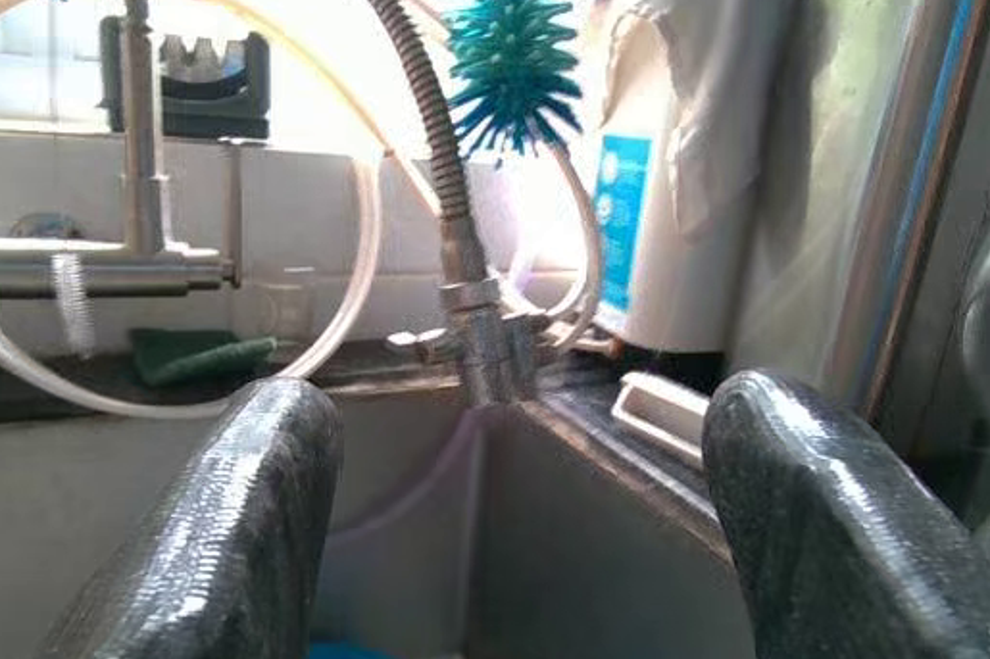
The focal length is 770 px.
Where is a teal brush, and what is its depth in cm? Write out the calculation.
Position in the image: (512, 62)
Edge pixels: (451, 35), (574, 31)
Size in pixels = √((574 - 451)² + (35 - 31)²) = 123 px
True size ≈ 5.1 cm
Distance = focal length · true size / size in pixels = 770 · 5.1 / 123 = 31.9 cm
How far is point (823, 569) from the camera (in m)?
0.069
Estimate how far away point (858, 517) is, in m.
0.066
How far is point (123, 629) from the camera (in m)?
0.056
